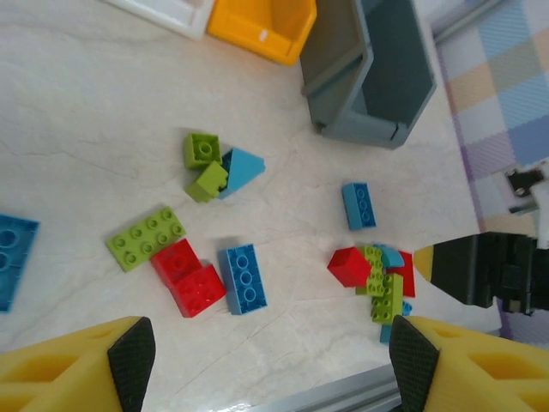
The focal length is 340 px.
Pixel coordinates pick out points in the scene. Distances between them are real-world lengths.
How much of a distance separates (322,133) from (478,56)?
1.978ft

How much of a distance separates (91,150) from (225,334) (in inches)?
8.19

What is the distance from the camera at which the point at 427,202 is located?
1.958 feet

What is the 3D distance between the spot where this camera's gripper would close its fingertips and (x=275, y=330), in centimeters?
27.9

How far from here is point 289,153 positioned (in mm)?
432

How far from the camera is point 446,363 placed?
0.065 metres

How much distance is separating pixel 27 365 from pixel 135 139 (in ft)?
0.928

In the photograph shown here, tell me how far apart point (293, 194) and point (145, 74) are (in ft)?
0.695

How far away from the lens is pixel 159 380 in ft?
0.917

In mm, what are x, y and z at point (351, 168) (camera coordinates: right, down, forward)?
(121, -57, 497)

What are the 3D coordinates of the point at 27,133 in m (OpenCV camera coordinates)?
(-0.195, -0.060, 0.269)

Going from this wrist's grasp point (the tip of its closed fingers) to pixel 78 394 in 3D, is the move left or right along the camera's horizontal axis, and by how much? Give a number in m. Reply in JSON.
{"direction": "left", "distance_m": 0.034}

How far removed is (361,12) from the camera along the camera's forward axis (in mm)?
395

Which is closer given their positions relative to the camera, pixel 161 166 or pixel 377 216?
pixel 161 166

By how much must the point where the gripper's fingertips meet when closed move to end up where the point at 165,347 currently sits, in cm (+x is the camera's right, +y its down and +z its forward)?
(-9.1, 8.5, 19.6)

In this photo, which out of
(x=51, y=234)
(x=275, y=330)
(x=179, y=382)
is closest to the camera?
(x=51, y=234)

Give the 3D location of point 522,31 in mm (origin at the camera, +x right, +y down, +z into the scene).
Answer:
(541, -375, 713)

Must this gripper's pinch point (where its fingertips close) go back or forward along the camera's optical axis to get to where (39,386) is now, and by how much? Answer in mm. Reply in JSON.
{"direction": "back", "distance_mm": 35}

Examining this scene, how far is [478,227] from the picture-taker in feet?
2.259

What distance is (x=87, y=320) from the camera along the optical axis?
0.261 meters

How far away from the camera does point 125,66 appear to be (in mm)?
333

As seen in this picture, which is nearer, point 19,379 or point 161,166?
point 19,379

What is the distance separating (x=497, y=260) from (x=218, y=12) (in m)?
0.362

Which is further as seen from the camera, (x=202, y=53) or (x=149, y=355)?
(x=202, y=53)

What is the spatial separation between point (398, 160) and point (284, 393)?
41.2 centimetres

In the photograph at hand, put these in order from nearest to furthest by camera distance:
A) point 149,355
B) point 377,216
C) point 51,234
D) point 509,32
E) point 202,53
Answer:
point 149,355, point 51,234, point 202,53, point 377,216, point 509,32

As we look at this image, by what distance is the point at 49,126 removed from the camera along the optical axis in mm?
280
